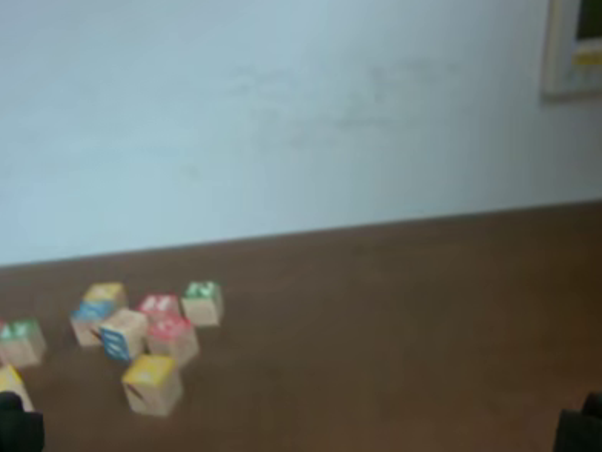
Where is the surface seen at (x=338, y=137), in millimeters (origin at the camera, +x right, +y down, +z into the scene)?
(44, -106, 611)

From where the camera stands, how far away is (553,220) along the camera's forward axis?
619mm

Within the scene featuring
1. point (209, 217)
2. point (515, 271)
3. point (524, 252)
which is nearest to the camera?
point (515, 271)

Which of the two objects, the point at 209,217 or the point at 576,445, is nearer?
the point at 576,445

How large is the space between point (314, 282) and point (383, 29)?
0.291m

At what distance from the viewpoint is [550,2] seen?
0.570 meters

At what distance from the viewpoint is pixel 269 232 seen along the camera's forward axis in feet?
2.141

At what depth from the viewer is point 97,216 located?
62.3 centimetres

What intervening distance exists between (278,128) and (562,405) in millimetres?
406

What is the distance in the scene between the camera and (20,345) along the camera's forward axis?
423 millimetres

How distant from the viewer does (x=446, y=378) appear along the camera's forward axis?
378mm

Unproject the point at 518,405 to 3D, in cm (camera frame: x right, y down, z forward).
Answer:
(15.0, 12.4, 34.8)

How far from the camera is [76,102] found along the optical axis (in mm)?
569

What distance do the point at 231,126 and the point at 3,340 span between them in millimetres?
332

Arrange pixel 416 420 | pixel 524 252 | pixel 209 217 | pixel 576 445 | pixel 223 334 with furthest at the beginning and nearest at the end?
pixel 209 217
pixel 524 252
pixel 223 334
pixel 416 420
pixel 576 445

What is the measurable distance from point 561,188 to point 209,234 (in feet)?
1.502

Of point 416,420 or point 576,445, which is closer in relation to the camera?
point 576,445

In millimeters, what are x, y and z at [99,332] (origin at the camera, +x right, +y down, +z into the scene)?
(-188, 99, 449)

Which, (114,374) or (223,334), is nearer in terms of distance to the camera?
(114,374)

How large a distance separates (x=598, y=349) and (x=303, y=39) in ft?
1.369

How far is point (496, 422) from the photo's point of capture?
33.6 cm

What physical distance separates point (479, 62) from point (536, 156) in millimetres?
143

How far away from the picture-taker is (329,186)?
634 mm
